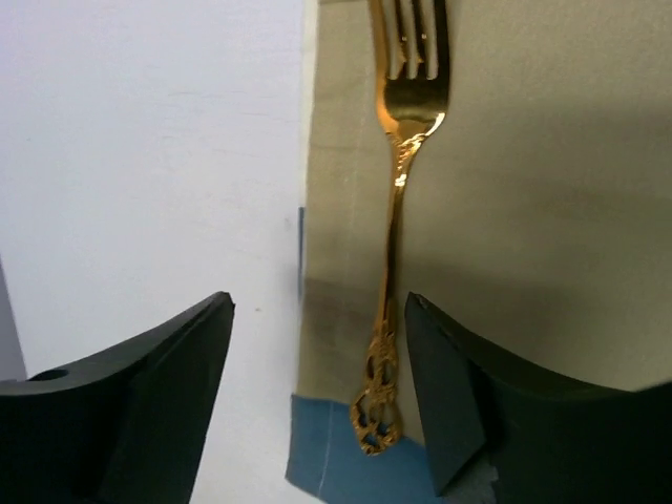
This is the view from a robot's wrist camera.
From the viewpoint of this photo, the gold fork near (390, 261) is 160mm away.
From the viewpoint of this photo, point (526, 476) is 62mm away.
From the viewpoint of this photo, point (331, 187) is 167mm away.
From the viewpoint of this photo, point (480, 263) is 142mm away.
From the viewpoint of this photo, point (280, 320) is 204mm away.
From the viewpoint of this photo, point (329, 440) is 206mm away.
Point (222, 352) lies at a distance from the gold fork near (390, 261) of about 70mm.
